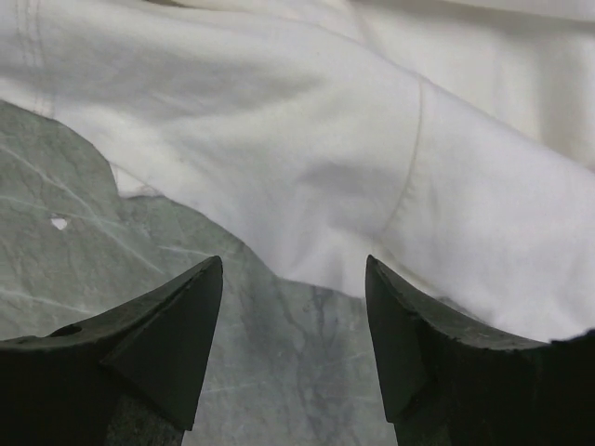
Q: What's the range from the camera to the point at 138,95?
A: Around 16.5 centimetres.
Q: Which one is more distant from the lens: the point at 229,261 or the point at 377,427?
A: The point at 377,427.
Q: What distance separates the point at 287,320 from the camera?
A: Around 21.0 centimetres.
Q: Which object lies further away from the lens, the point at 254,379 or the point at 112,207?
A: The point at 254,379.
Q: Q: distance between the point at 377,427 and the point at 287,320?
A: Around 10.5 centimetres.
